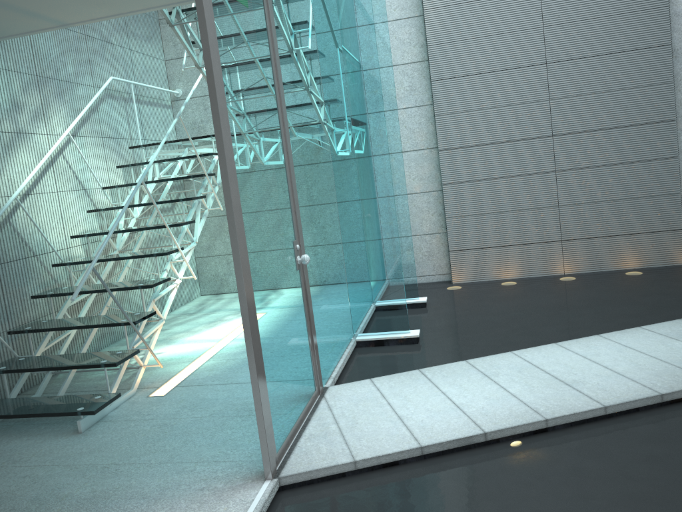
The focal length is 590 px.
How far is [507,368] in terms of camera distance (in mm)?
3037

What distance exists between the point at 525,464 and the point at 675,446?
1.83ft

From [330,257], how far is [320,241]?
25 cm

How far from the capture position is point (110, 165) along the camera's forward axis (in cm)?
483

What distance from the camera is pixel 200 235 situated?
20.0 feet

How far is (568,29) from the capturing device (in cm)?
504

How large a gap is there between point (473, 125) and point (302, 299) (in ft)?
10.0

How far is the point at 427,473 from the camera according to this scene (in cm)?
223

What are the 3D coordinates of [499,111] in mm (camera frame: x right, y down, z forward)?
(1402, -1097, 5232)

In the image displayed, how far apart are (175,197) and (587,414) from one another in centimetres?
447

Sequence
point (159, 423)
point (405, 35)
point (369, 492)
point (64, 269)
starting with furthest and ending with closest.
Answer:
point (405, 35) > point (64, 269) > point (159, 423) > point (369, 492)

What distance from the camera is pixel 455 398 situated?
2742mm

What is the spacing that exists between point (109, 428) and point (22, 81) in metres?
2.43

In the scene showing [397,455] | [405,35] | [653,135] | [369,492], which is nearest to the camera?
[369,492]

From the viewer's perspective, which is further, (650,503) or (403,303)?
(403,303)

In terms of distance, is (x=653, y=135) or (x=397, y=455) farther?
(x=653, y=135)

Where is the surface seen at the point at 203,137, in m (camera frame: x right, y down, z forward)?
(-1.12, -0.79, 4.80)

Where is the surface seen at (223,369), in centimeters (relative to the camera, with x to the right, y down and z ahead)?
(-72, 82, 361)

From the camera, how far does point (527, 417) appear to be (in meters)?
2.46

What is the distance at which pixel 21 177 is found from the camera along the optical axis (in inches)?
151

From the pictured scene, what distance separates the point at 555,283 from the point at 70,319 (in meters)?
3.74

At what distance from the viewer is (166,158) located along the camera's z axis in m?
5.77

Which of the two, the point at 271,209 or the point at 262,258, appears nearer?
the point at 262,258
